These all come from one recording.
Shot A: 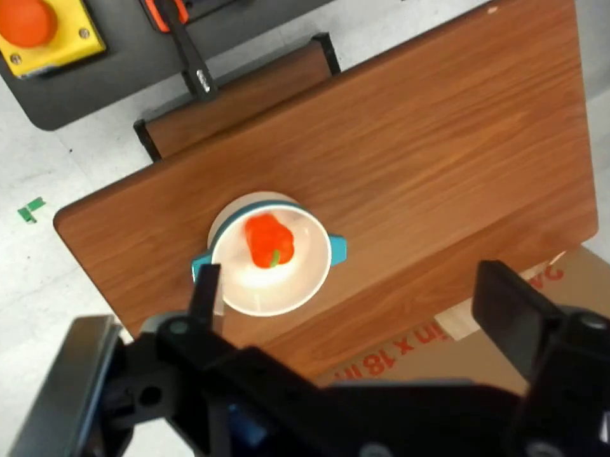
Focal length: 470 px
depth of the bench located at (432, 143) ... 0.55m
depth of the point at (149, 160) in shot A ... 1.18m
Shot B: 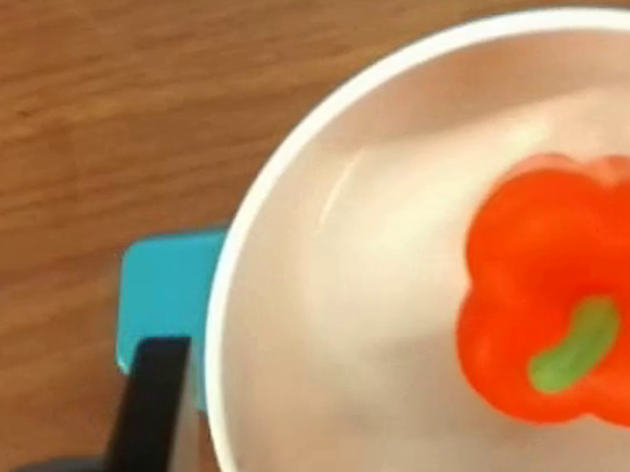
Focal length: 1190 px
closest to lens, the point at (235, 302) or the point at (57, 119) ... the point at (235, 302)
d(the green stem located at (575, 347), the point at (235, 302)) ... 0.06m
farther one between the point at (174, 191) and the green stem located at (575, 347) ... the point at (174, 191)
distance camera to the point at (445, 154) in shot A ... 0.56m
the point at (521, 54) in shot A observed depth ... 0.54m
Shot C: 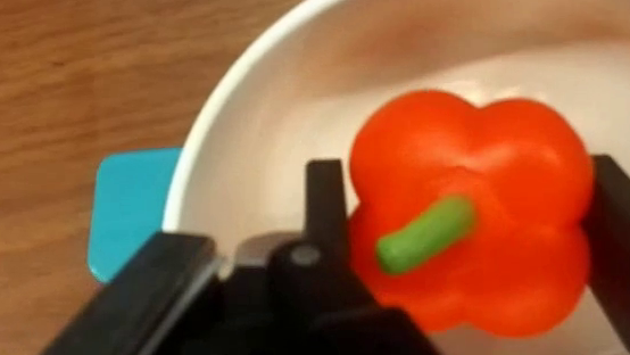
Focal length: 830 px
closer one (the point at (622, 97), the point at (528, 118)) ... the point at (528, 118)
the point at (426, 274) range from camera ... 0.15m
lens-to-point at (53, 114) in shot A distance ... 0.42m
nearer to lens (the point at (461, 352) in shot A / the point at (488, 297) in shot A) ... the point at (488, 297) in shot A
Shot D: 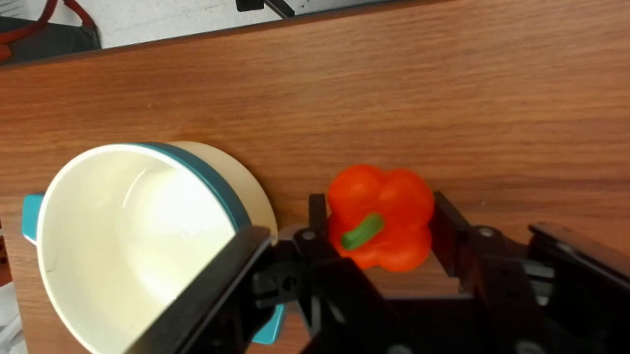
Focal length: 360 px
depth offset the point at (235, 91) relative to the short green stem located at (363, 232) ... 0.09m
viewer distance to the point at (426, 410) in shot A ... 0.09m
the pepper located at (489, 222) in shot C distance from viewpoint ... 0.15m
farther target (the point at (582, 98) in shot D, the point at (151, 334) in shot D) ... the point at (582, 98) in shot D
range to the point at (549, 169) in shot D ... 0.20m
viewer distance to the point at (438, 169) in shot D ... 0.21m
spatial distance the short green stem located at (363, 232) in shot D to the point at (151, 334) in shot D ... 0.08m
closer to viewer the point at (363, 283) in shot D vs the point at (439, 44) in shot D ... the point at (363, 283) in shot D
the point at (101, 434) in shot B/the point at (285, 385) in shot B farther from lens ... the point at (101, 434) in shot B
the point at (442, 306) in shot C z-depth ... 0.15m
